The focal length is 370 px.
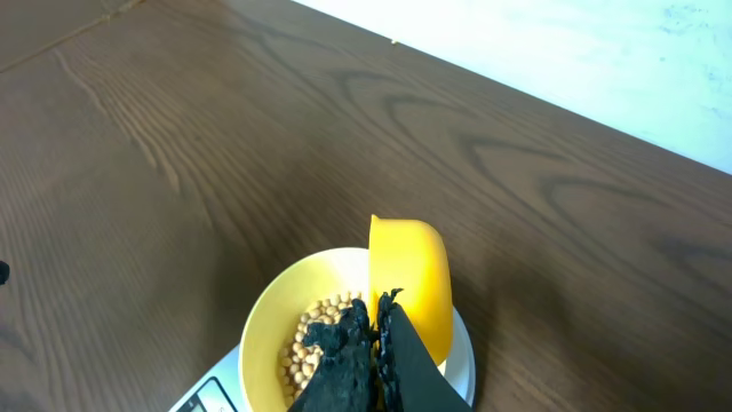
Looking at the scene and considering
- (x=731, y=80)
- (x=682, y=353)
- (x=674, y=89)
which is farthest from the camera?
(x=674, y=89)

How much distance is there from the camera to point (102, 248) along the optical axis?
0.384m

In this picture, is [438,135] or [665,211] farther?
[438,135]

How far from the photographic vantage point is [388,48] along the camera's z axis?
52.0cm

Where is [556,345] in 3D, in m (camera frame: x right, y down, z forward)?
(0.144, 0.104, 0.273)

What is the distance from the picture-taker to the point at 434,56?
1.620 feet

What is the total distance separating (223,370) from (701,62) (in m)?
0.445

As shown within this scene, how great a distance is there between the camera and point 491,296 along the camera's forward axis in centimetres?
30.0

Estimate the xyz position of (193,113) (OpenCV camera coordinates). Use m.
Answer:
(-0.226, -0.121, 0.496)

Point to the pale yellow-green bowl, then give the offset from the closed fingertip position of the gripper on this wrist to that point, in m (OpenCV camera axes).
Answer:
(280,332), offset (-0.054, 0.051, 0.154)

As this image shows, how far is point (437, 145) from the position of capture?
1.320 ft

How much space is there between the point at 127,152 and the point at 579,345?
526 millimetres

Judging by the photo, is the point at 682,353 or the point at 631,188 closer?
the point at 682,353

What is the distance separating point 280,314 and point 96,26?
0.743m

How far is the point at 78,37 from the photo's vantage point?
0.675 meters

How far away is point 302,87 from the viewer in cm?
49.5

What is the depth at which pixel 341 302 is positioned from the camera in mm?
265

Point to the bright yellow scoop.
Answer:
[408,280]
